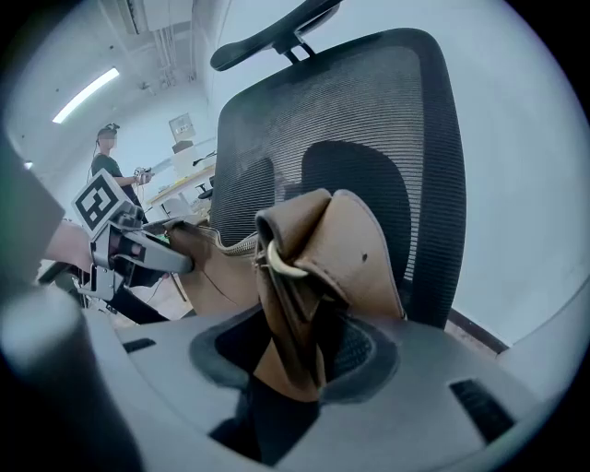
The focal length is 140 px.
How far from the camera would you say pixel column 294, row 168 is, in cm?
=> Roughly 18.6 cm from the viewpoint.
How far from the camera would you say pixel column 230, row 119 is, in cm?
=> Roughly 28.5 cm from the viewpoint.
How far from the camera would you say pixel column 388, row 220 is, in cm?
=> Roughly 12.6 cm from the viewpoint.
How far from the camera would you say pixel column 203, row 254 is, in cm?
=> Roughly 15.3 cm from the viewpoint.
